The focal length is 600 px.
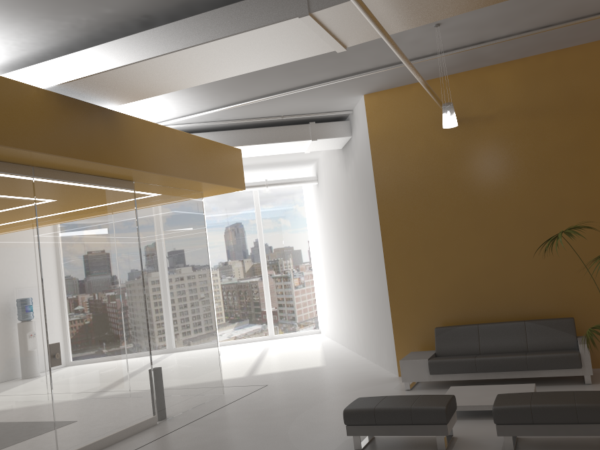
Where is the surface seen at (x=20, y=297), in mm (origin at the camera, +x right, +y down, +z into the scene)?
(-2912, 755, 6225)

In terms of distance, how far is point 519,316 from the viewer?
8594 mm

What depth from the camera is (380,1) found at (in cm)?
523

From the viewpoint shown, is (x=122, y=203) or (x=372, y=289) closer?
(x=122, y=203)

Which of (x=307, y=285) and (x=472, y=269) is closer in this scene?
(x=472, y=269)

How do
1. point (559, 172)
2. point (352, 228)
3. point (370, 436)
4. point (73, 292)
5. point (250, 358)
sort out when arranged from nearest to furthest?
point (370, 436) → point (73, 292) → point (559, 172) → point (352, 228) → point (250, 358)

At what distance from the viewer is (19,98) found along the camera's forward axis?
19.5 feet

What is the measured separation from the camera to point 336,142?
11.1 metres

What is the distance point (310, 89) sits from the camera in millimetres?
9054

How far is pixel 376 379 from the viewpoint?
9.25 meters

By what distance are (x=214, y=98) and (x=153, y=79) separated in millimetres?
2444

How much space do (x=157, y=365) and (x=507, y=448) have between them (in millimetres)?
4750

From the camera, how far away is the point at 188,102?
899 centimetres

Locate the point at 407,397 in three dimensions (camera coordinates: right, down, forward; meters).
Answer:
(1.08, 1.72, 5.92)

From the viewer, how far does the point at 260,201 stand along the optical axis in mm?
17418

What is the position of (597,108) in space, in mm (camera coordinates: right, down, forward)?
(4124, -1618, 8288)

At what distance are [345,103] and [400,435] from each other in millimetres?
5987

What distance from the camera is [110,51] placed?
20.1 feet

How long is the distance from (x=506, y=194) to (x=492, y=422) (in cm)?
373

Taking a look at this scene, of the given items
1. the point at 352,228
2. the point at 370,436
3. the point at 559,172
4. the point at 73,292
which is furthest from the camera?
the point at 352,228

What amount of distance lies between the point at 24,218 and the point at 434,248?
569 centimetres

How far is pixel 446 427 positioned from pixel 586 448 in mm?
1162

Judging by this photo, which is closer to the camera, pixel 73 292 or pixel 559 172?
pixel 73 292
